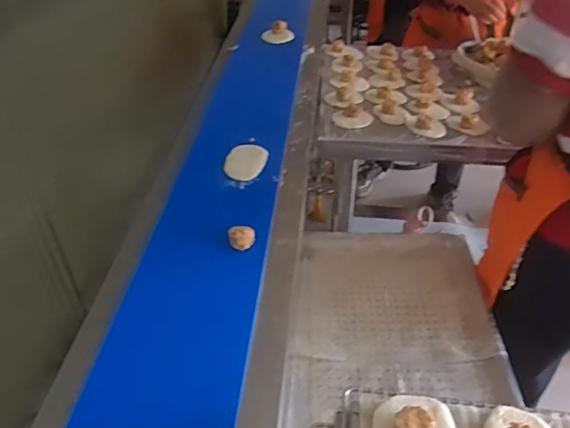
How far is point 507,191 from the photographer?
0.903 m

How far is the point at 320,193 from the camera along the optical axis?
2222mm

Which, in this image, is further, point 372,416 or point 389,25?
point 389,25

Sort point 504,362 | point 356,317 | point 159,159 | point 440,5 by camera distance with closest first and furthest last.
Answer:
point 504,362 < point 356,317 < point 440,5 < point 159,159

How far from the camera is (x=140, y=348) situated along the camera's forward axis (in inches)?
28.70

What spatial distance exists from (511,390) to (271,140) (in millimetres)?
668

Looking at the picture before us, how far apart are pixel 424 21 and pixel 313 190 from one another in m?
0.810

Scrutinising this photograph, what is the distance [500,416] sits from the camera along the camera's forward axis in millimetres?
531

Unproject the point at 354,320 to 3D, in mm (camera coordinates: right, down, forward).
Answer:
(130, 201, 952)

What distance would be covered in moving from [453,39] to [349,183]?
2.396 feet

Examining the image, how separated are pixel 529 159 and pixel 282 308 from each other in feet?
1.721

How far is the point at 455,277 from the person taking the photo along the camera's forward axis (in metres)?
1.015

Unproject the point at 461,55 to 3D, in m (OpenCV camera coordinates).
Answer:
(0.526, -0.473, 1.495)

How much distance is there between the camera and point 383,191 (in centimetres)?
230.1

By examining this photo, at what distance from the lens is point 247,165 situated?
3.370 ft

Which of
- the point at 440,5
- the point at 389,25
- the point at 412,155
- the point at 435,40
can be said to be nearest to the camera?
the point at 412,155

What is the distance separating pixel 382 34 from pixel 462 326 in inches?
69.42

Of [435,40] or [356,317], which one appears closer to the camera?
[356,317]

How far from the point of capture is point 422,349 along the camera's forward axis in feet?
2.948

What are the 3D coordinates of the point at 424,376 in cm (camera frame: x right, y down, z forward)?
(23.7, 27.7, 85.6)

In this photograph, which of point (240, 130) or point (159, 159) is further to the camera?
point (159, 159)

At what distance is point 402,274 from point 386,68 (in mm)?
750

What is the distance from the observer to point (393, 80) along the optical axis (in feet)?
4.803
